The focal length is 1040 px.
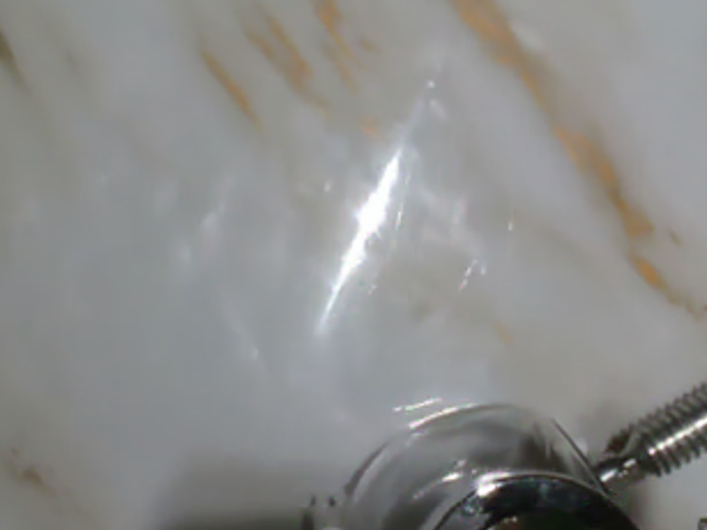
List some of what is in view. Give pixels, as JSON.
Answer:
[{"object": "jar", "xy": [436, 473]}]

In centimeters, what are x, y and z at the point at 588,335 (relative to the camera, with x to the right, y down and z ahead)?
(6.9, 2.1, 30.5)

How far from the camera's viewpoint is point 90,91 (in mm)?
304

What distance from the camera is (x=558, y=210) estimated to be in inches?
12.13

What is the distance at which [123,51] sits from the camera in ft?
1.004

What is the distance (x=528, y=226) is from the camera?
0.307 meters

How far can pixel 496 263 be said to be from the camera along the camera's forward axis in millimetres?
306

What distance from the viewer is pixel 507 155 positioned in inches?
12.16

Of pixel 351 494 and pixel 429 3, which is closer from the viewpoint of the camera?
pixel 351 494

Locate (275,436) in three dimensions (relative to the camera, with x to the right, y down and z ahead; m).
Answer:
(-0.022, 0.049, 0.297)

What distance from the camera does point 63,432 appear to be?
294 millimetres

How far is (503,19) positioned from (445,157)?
0.148 ft

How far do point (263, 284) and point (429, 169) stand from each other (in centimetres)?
5.9

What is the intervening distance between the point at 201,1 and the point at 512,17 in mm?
92

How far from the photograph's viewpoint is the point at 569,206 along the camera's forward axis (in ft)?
1.012

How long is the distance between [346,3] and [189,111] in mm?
56
